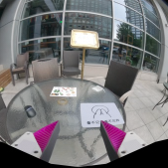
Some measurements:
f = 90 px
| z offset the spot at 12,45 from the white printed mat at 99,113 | 146.9cm |
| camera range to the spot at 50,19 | 232.3cm |
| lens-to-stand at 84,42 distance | 119.3cm |
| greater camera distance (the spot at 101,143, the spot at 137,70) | the spot at 137,70 |
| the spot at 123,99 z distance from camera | 85.6cm |
